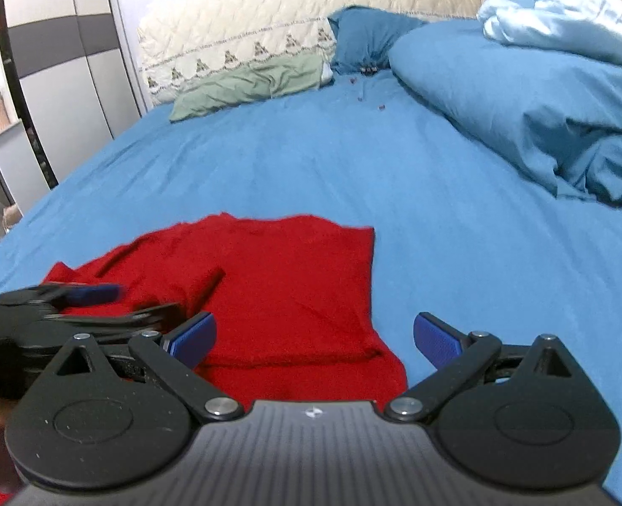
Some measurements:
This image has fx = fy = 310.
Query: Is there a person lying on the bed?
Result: No, nobody is lying on the bed.
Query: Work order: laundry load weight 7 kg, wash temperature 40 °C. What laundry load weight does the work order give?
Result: The work order gives a laundry load weight of 7 kg.
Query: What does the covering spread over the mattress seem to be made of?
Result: It seems to be made of fabric.
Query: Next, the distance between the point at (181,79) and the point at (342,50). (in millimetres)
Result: They're about 762 mm apart.
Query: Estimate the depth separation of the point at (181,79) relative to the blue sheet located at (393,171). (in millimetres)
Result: Estimated 792 mm.
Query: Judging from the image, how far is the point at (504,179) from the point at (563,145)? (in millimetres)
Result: roughly 102 mm
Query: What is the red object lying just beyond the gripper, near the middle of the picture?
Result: A red cloth
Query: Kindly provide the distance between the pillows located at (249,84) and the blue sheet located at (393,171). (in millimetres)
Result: Around 757 mm.
